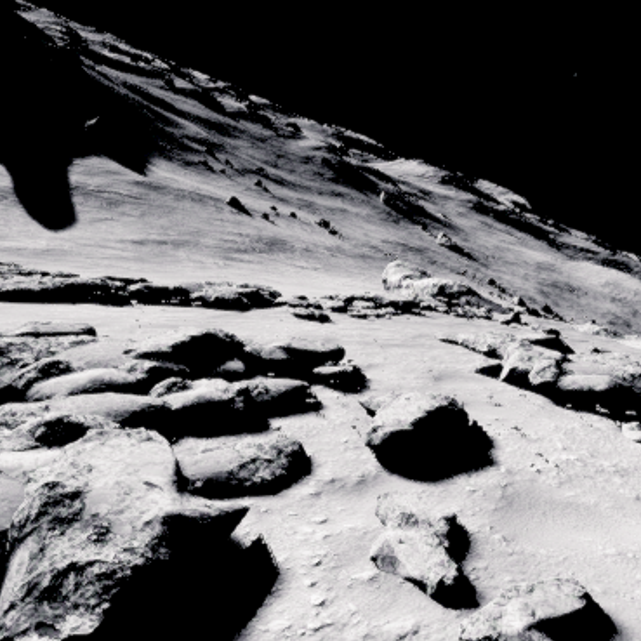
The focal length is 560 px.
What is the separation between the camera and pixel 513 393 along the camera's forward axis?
718cm

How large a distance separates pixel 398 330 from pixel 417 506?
9195 mm

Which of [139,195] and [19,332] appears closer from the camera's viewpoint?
[19,332]

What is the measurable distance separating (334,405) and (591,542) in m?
3.49

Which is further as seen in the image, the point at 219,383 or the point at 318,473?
the point at 219,383

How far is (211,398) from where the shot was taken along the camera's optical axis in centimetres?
576

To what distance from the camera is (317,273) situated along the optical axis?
45.1 metres

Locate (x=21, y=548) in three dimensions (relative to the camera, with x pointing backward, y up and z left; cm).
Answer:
(-304, -113, 146)

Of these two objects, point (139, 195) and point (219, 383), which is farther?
point (139, 195)

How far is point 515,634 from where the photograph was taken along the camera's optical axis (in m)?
2.50

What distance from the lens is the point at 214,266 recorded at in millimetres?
38684

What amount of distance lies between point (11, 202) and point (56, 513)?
47.5 metres

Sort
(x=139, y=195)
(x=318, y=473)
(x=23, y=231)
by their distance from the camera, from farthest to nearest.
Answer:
(x=139, y=195)
(x=23, y=231)
(x=318, y=473)

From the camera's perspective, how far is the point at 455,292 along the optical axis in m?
29.7

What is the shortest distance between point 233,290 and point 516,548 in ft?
41.0

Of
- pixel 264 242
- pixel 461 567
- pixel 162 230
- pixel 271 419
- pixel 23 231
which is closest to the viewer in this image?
pixel 461 567

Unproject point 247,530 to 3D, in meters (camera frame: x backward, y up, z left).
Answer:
(-3.70, -1.34, 0.44)

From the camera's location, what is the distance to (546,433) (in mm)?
5525

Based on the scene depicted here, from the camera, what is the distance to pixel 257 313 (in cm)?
1327

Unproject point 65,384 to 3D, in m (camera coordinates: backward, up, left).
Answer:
(-5.95, -0.63, 2.49)

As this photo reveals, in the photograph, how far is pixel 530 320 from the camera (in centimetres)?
2617

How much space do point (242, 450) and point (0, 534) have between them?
1.75m

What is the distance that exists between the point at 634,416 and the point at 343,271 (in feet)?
142
